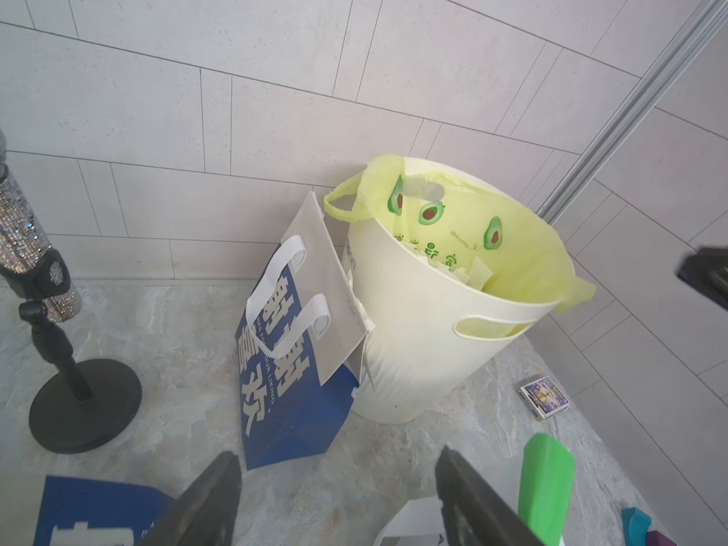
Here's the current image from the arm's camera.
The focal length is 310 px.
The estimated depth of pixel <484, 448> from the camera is 0.50 meters.
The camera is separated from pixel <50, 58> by 0.33 meters.
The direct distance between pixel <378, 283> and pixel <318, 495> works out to 0.27 meters.
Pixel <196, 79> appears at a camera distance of 0.39 meters.
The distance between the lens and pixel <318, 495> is 0.38 meters.
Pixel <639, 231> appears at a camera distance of 0.61 meters.
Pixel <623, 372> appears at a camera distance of 0.62 meters.
